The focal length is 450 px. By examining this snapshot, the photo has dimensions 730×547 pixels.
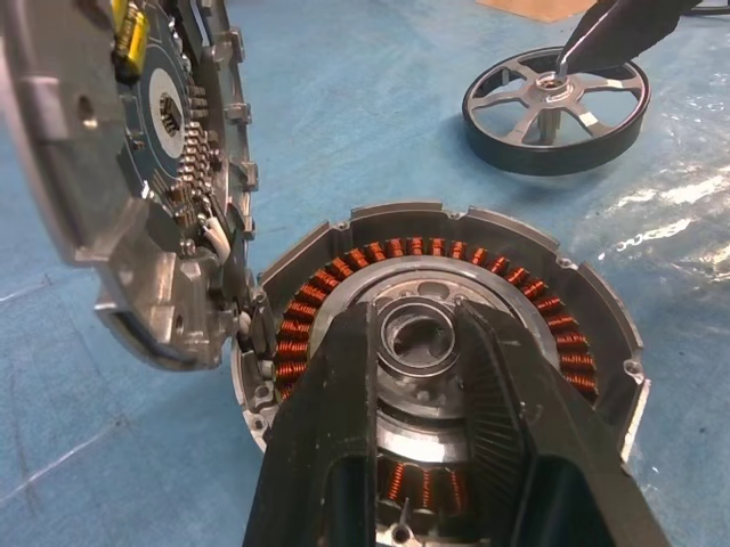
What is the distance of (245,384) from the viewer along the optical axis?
0.099 metres

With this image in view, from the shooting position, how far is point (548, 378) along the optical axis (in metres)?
0.068

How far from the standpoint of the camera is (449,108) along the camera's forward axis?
0.772ft

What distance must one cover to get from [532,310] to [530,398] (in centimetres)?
5.4

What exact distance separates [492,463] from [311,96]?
8.68 inches

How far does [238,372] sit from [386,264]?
4.8cm

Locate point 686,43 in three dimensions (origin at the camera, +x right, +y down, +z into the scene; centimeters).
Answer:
(20.5, -15.3, 28.6)

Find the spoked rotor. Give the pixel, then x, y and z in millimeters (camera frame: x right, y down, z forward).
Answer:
(556, 96), at (89, -87, 209)

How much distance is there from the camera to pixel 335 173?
19.9 cm

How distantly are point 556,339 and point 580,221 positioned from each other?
8.7 centimetres

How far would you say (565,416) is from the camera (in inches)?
2.44

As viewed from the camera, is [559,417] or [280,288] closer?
[559,417]

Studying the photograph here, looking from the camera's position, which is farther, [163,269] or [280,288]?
[280,288]

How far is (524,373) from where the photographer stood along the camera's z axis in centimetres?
6.9

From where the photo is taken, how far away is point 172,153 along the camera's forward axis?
0.277 ft

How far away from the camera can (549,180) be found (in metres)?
0.199

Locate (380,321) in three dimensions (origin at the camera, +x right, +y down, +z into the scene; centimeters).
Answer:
(0.3, 1.0, 10.2)

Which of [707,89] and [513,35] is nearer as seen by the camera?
[707,89]
